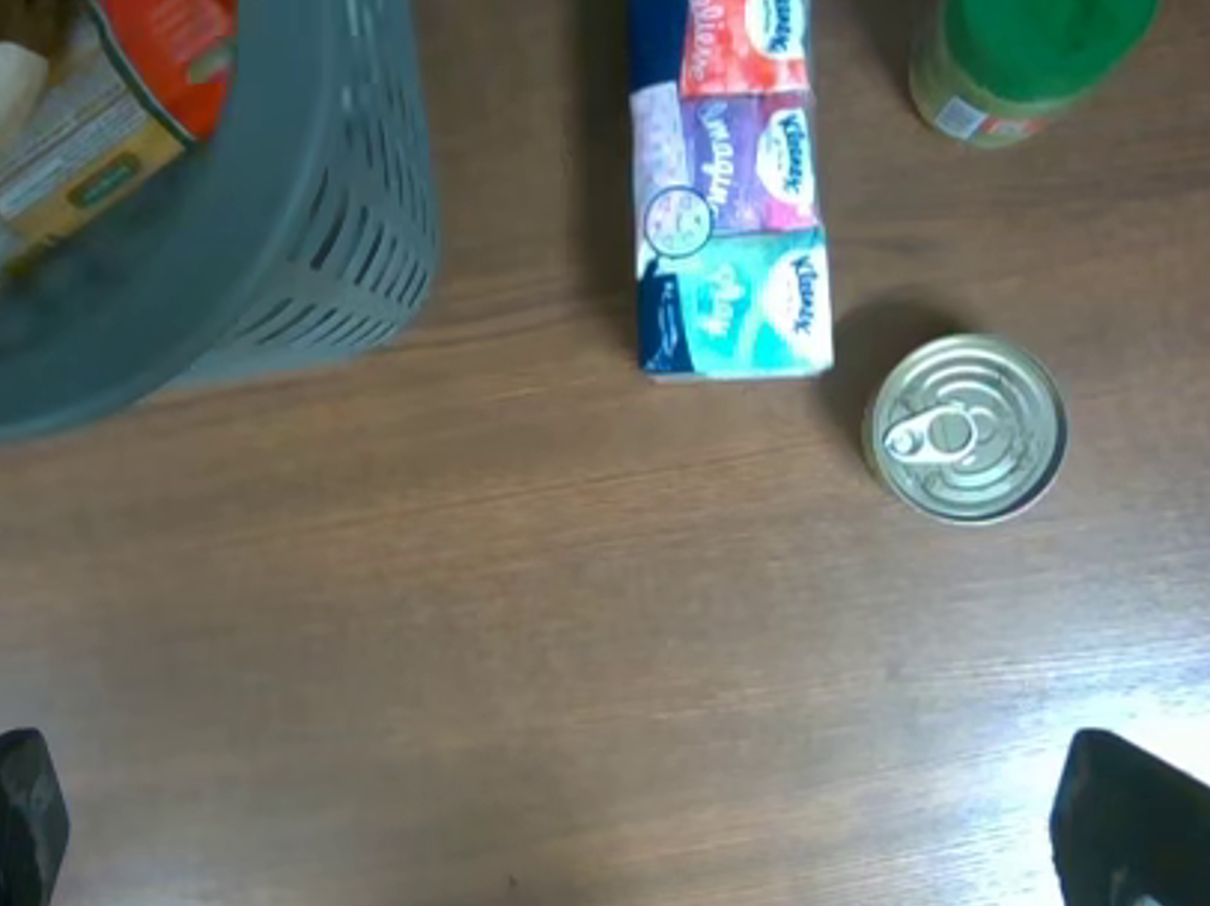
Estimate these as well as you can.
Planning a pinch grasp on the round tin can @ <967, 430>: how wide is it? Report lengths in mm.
That'd be about 75 millimeters.
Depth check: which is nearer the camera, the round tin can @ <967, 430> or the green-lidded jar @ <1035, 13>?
the green-lidded jar
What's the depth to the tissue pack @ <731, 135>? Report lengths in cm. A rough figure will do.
I'd estimate 37 centimeters.
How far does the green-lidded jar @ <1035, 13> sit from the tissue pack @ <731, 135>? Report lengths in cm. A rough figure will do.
Straight line: 11 centimeters.
